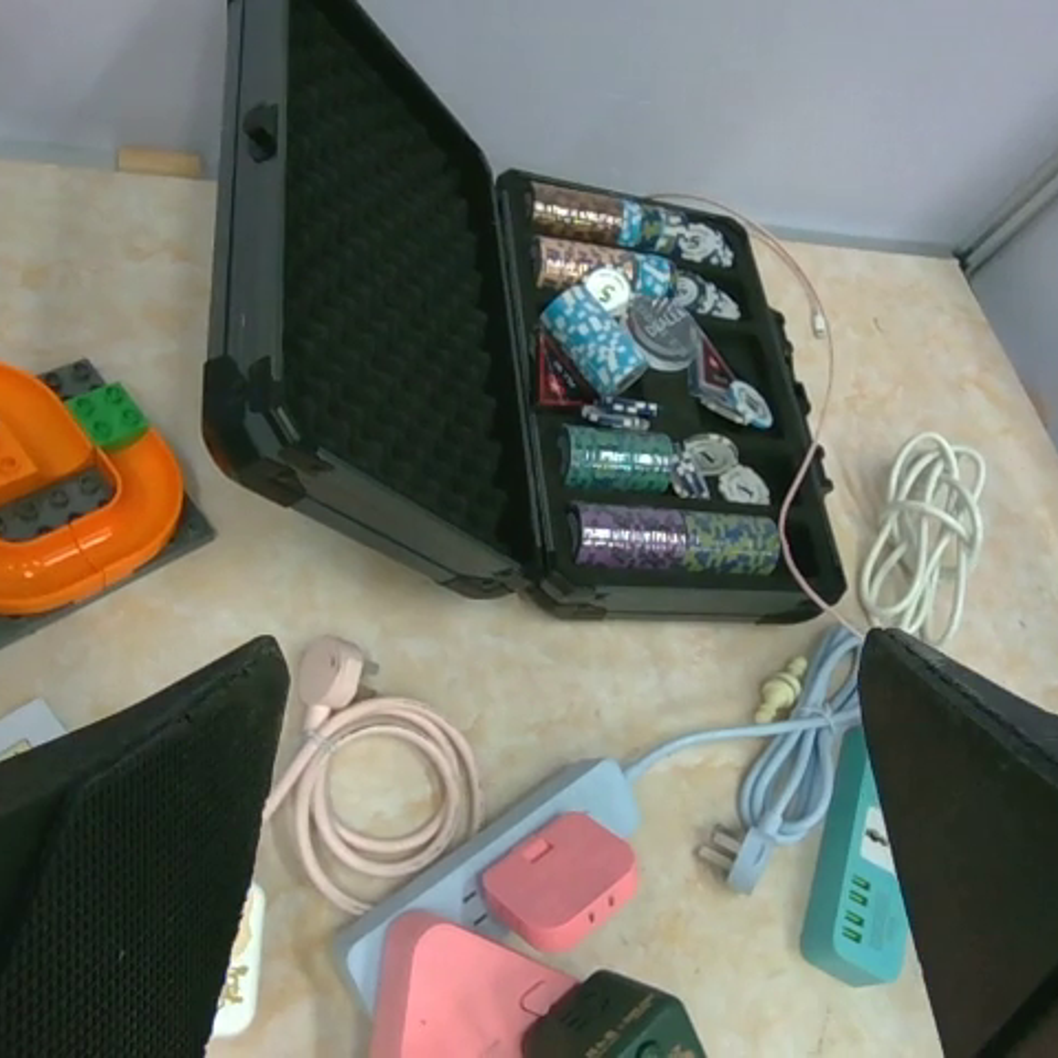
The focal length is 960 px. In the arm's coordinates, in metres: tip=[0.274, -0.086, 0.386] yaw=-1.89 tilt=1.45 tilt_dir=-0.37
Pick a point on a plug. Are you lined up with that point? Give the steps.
Plug: at (558, 876)
Where the gripper would land if lowered straight down: (266, 969)
Gap right in the image ≈ 0.120 m
Gap up in the image ≈ 0.040 m
Image right, in the arm's axes = (cos(yaw), sin(yaw)) = (cos(-1.89), sin(-1.89)) = (-0.314, -0.949)
Image up, in the arm's axes = (-sin(yaw), cos(yaw)) = (0.949, -0.314)
Move = gap right · image right + gap up · image up = 0.120 · (-0.314, -0.949) + 0.040 · (0.949, -0.314) = (0.000, -0.126) m
Goal = tip + move = (0.274, -0.086) + (0.000, -0.126) = (0.274, -0.212) m
Distance to move = √(0.000² + (-0.126)²) = 0.126 m
Lined up (within 0.02 m)? 0.126 ≥ 0.02, so no
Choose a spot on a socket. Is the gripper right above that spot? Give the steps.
Socket: at (605, 801)
Where the gripper would land if lowered straight down: (266, 969)
Gap right in the image ≈ 0.159 m
Gap up in the image ≈ 0.089 m
Image right, in the arm's axes = (cos(yaw), sin(yaw)) = (cos(-1.89), sin(-1.89)) = (-0.314, -0.949)
Image up, in the arm's axes = (-sin(yaw), cos(yaw)) = (0.949, -0.314)
Move = gap right · image right + gap up · image up = 0.159 · (-0.314, -0.949) + 0.089 · (0.949, -0.314) = (0.035, -0.179) m
Goal = tip + move = (0.274, -0.086) + (0.035, -0.179) = (0.309, -0.265) m
Distance to move = √(0.035² + (-0.179)²) = 0.182 m
Lined up (within 0.02 m)? 0.182 ≥ 0.02, so no
